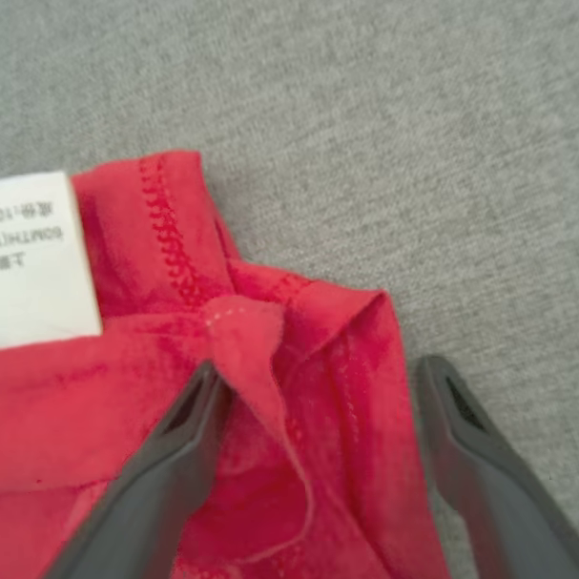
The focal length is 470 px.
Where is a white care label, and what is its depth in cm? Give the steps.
Location: (17, 260)
Endpoints: (2, 179), (30, 343)
Size in the image = √((30 − 2)² + (343 − 179)²) = 166 px
Real size ≈ 3.4 cm
Distance from the camera = focal length × real size / size in the image = 470 × 3.4 / 166 = 9.6 cm
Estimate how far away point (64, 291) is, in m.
0.10
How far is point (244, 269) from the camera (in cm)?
10.3
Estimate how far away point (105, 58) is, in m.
0.13
